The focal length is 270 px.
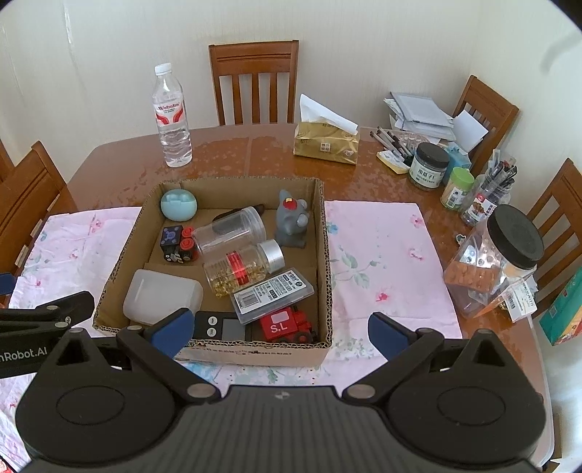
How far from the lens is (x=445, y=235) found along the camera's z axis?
1.356 ft

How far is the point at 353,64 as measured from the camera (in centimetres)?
102.0

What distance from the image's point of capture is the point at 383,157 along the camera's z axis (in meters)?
0.535

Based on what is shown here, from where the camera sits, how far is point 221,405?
0.167 ft

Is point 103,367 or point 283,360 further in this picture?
point 283,360

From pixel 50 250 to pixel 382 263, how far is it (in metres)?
0.597

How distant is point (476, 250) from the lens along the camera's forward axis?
0.313 meters

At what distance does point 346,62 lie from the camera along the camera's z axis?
3.324ft

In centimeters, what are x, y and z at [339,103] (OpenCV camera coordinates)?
(28.7, -72.9, 118.6)

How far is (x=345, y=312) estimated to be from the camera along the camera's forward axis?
0.331 m

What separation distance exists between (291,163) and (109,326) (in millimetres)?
436

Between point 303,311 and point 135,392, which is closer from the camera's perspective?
point 135,392

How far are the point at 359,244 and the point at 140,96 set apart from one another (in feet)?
4.285

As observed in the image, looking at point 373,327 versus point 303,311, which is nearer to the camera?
point 373,327

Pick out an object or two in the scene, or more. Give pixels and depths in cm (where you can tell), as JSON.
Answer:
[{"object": "cardboard box", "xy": [325, 233], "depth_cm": 31.4}, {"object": "pill bottle", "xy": [243, 268], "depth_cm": 29.9}, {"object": "cloth", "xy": [382, 255], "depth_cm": 38.6}, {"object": "clear plastic jar", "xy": [230, 229]}, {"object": "wooden table", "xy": [269, 156], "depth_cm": 54.2}]

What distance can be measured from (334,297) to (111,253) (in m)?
0.355

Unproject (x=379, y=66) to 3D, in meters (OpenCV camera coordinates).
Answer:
(0.465, -0.878, 1.014)

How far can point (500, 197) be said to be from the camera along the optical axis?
0.347 m
